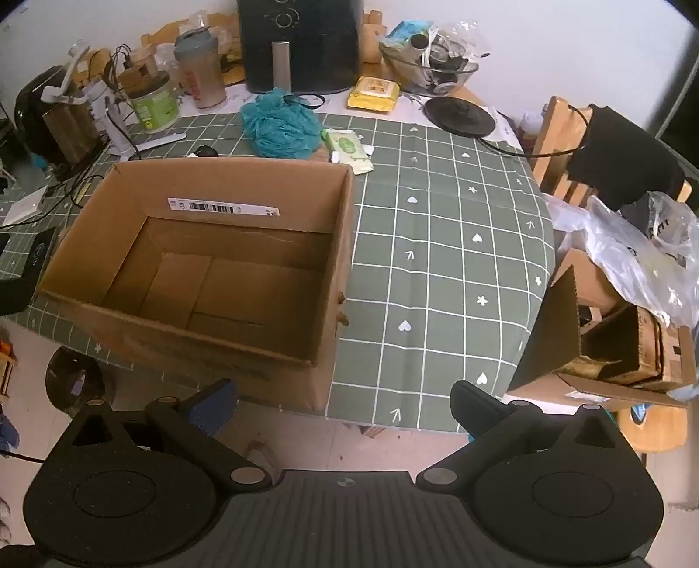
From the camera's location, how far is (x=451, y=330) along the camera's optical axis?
14.41 inches

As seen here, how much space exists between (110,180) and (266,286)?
0.733 ft

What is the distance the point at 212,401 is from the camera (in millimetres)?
104

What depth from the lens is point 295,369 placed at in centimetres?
18.6

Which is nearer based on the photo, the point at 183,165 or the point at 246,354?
the point at 246,354

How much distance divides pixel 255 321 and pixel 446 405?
0.753 feet

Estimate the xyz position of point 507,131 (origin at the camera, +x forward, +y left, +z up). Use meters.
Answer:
(0.564, -0.347, 0.367)

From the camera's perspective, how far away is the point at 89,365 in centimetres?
90.5

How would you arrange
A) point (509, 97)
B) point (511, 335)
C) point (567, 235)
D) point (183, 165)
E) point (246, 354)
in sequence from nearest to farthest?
point (246, 354) → point (183, 165) → point (511, 335) → point (567, 235) → point (509, 97)

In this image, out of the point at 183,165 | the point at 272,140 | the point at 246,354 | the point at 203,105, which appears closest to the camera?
the point at 246,354

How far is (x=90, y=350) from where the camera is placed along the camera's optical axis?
342 mm

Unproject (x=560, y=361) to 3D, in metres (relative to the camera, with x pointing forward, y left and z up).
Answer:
(0.440, -0.348, -0.092)

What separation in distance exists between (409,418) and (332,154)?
383 mm

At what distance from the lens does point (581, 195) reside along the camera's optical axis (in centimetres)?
55.9

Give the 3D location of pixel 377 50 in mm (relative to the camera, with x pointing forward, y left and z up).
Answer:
(651, -85, 650)

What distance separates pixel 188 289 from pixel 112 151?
47.3cm

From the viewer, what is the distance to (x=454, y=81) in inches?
21.38

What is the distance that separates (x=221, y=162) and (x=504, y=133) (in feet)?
1.90

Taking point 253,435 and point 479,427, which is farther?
point 253,435

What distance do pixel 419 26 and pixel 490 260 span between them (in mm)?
508

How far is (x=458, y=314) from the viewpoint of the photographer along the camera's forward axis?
375 millimetres

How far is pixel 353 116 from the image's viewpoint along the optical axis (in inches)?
21.96

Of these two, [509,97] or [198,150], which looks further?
[509,97]
